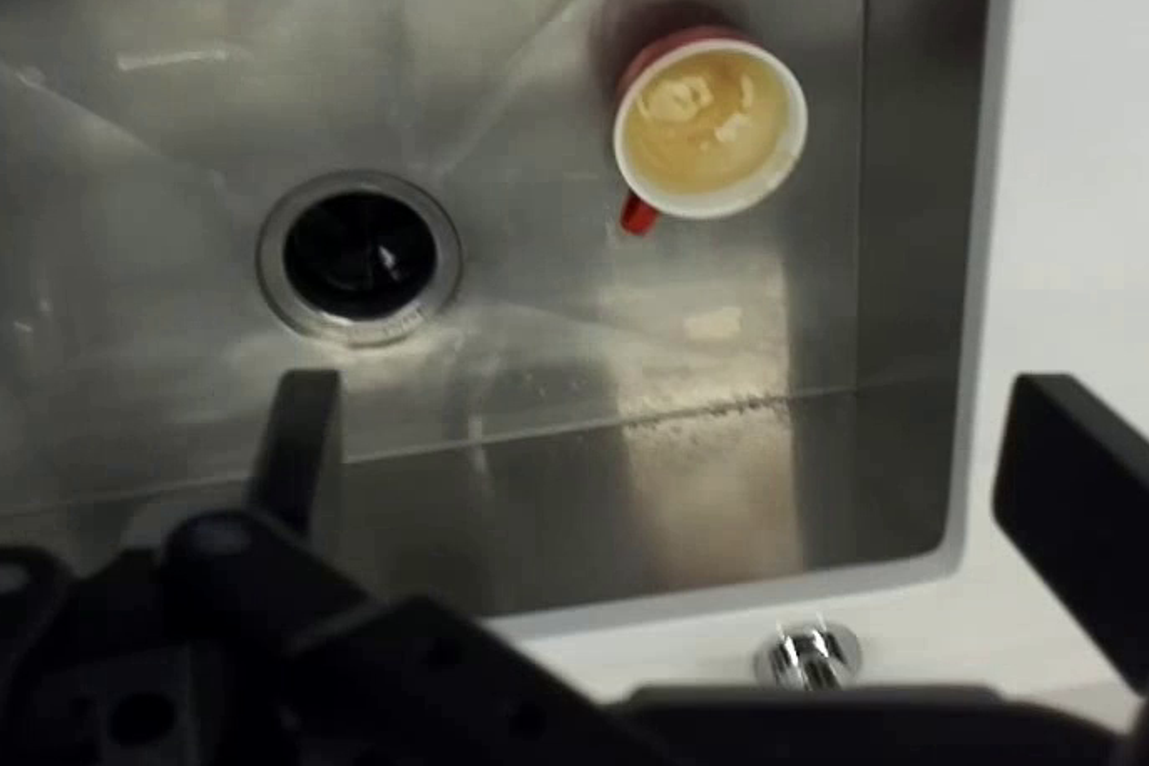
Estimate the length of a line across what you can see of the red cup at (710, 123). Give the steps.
Physical size ≈ 9.5 cm
Opposite edges: (612, 135), (808, 112)
Size in the image = √((808 - 612)² + (135 - 112)²) = 197 px
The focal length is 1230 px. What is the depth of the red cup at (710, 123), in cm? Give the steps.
Distance = focal length × physical size / size in the image = 1230 × 9.5 / 197 = 59.3 cm
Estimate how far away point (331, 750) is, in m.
0.094
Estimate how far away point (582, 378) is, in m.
0.750
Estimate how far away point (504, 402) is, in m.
0.758
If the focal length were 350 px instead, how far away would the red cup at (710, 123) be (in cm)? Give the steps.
Distance = focal length × physical size / size in the image = 350 × 9.5 / 197 = 16.9 cm
